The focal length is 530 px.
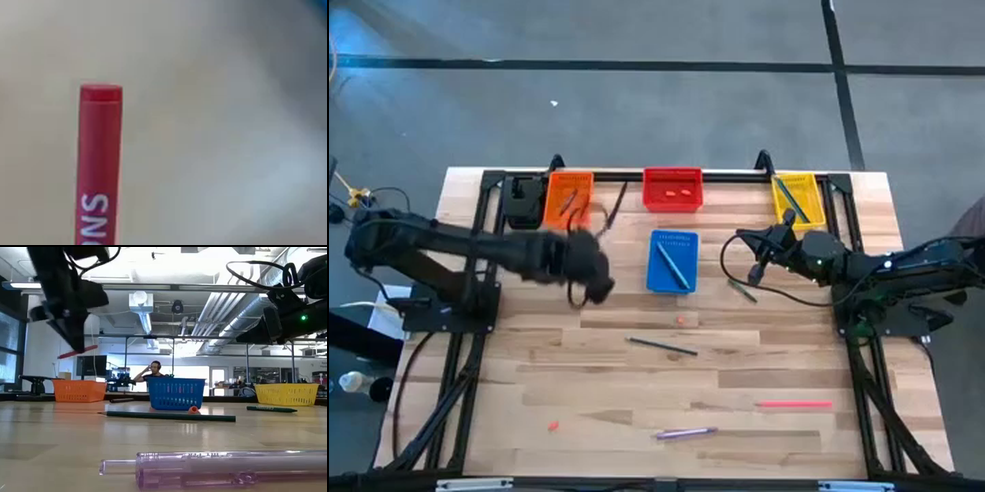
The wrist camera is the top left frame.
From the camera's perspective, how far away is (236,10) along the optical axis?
24.6 centimetres

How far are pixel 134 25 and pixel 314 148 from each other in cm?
9.1

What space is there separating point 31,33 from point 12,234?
0.088 meters

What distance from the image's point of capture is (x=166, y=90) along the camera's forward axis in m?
0.233

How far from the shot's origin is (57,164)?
0.220 metres

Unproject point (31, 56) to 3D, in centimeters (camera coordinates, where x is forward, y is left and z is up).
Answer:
(23.0, 5.7, 2.9)

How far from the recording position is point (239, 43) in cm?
24.2

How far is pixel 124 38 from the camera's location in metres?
0.237

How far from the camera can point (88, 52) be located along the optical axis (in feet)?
0.766

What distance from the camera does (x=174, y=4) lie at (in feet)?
0.799

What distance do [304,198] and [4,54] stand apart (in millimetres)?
140

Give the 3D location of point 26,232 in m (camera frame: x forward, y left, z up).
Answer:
(0.211, 0.056, -0.045)

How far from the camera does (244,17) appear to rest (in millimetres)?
246

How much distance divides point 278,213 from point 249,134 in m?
0.034

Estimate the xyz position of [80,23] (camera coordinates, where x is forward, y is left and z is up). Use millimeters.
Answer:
(236, 37, 43)

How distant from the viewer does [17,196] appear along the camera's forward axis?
8.43 inches
